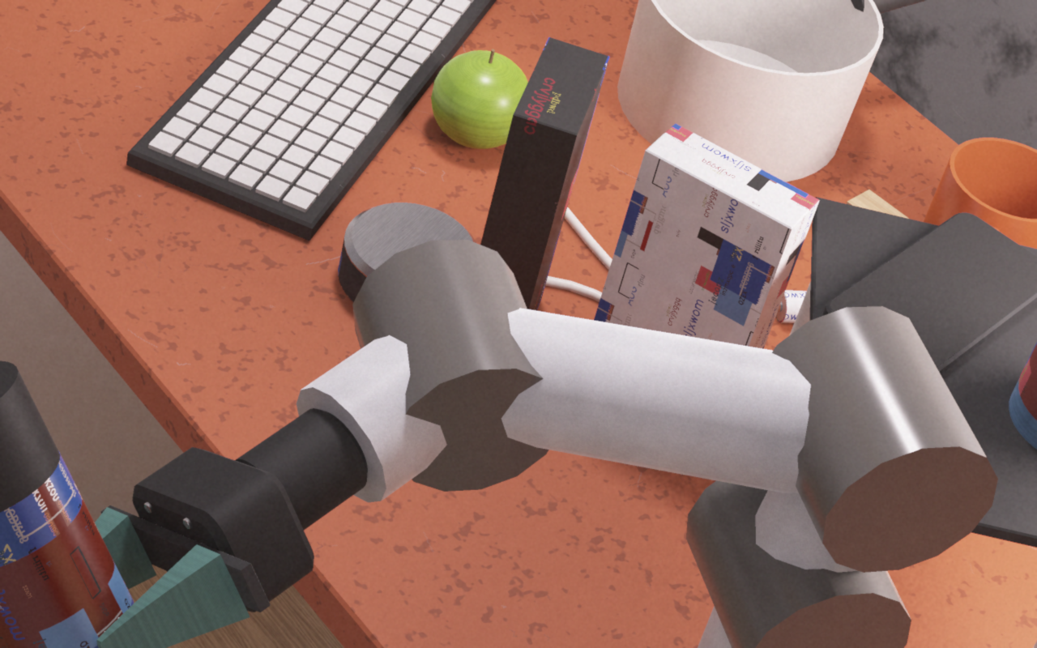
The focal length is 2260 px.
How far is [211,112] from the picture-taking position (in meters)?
1.478

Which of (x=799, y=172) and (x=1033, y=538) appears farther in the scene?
(x=799, y=172)

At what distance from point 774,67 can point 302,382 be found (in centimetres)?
51.6

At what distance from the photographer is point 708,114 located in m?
1.531

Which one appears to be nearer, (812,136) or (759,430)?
(759,430)

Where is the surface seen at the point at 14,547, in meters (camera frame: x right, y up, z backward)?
(-0.197, -0.087, -0.883)

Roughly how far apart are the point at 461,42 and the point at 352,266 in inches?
11.65

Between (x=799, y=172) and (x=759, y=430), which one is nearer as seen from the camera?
(x=759, y=430)

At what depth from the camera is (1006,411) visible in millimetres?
1185

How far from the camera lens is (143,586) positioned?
7.468 ft

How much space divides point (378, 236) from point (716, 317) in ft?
0.746

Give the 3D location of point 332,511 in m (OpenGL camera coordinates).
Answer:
(-0.104, -0.104, -1.257)

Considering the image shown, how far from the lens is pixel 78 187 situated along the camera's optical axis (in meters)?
1.417

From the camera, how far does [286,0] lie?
158.3 centimetres

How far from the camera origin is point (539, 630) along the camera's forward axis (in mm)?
1223

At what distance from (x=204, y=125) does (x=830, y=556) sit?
24.57 inches

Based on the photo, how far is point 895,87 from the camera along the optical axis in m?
2.077
